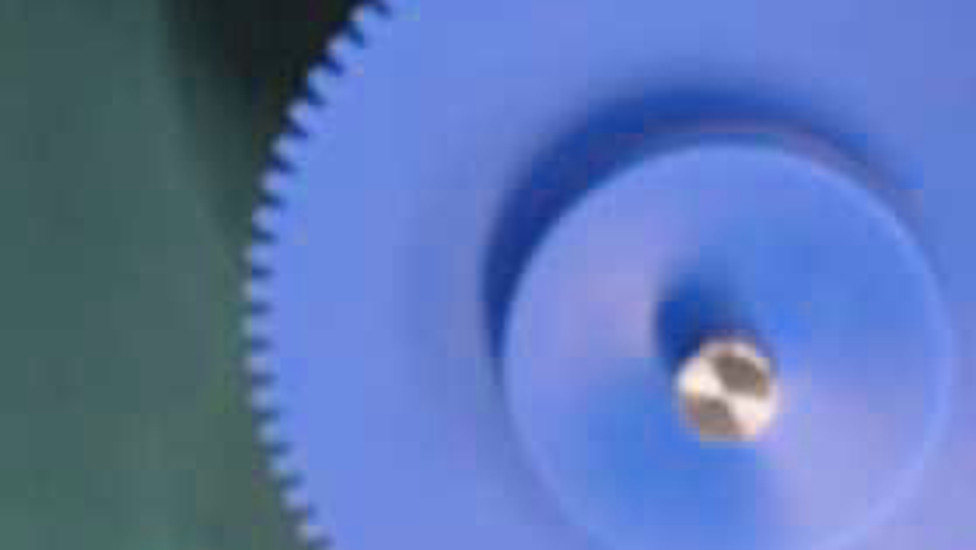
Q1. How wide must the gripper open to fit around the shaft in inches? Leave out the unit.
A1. 0.5

